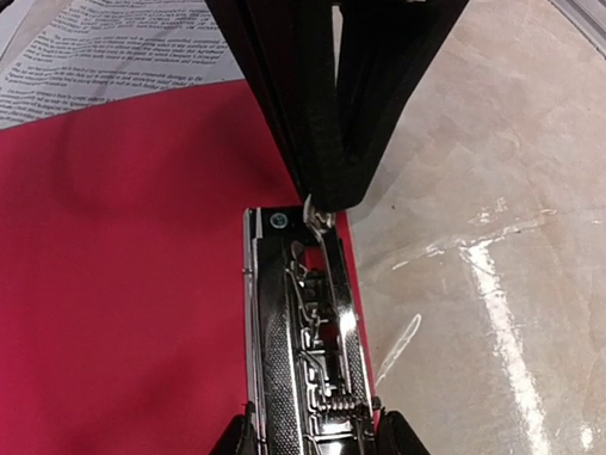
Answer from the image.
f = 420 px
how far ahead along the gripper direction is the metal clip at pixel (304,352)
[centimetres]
2.0 centimetres.
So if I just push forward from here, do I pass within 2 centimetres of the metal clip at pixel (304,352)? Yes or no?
Yes.
